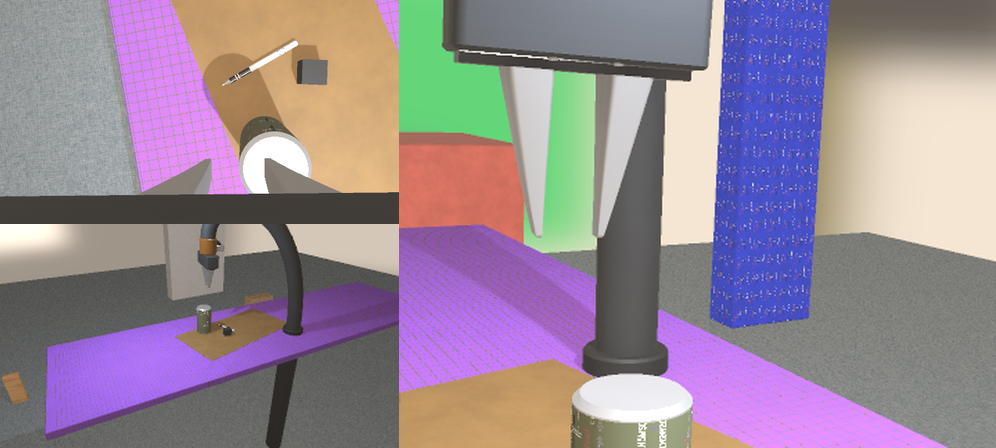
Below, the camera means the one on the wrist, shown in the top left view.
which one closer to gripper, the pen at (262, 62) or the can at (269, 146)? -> The can
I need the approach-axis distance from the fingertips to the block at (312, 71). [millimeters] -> 171mm
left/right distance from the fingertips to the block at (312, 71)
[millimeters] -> 94mm to the right
